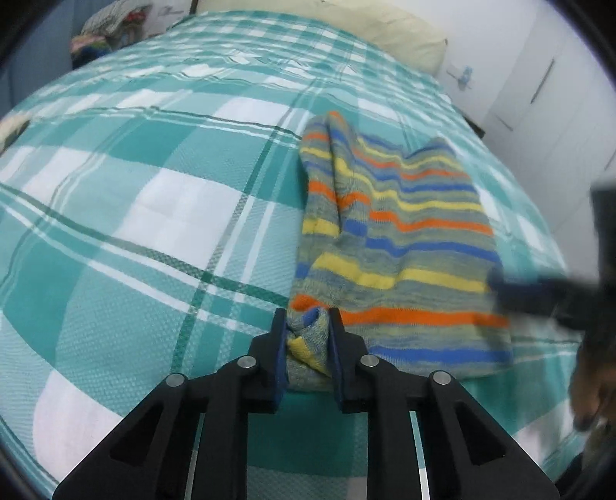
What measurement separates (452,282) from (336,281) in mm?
79

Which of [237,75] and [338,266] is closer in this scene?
[338,266]

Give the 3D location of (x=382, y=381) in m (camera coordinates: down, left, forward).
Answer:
(0.040, -0.025, 0.066)

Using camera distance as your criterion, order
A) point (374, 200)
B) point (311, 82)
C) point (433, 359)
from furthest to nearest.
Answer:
point (311, 82), point (374, 200), point (433, 359)

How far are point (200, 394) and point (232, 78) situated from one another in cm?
43.4

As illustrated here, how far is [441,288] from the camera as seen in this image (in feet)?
0.43

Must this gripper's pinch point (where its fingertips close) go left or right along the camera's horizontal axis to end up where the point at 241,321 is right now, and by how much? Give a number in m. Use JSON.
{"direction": "left", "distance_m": 0.032}

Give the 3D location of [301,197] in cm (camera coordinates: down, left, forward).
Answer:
(-4.4, 0.3, 17.8)

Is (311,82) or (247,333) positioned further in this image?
(311,82)

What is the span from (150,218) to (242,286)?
0.261 feet

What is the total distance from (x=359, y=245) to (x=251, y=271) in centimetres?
6.5

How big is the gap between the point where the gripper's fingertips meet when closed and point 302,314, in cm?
1.7

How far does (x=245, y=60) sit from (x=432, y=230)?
1.954 feet

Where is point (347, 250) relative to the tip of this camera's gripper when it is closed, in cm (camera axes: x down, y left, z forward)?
(-3.8, -2.5, 0.7)

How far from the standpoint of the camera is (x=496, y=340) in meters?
0.12

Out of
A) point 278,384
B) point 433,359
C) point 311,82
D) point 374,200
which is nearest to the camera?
point 278,384

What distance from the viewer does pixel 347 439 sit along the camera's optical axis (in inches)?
3.58

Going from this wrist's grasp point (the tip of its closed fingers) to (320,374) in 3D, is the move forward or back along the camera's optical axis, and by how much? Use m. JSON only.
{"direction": "back", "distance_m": 0.028}

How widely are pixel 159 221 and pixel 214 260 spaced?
0.160ft

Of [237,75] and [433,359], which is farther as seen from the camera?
[237,75]

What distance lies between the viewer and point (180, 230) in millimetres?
135

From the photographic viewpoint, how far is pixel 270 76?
0.35 meters

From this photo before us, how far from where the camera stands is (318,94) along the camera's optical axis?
318 millimetres

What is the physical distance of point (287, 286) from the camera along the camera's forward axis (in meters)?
0.13

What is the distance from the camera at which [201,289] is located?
119 mm

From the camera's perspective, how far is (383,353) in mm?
111

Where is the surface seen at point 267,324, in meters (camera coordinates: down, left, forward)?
(0.036, 0.019, 0.118)
